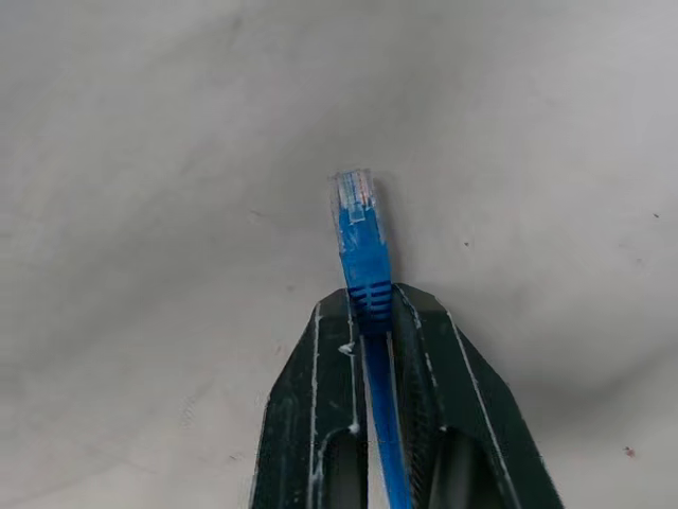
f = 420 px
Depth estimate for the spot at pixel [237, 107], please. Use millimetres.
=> 116 mm
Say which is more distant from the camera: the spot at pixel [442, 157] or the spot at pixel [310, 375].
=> The spot at pixel [442, 157]
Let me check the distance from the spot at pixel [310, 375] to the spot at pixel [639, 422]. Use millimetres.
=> 76 mm
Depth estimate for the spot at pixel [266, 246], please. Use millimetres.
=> 109 mm
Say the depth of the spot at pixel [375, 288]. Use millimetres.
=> 93 mm
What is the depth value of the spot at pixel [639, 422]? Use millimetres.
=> 90 mm
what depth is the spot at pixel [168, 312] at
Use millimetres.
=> 108 mm
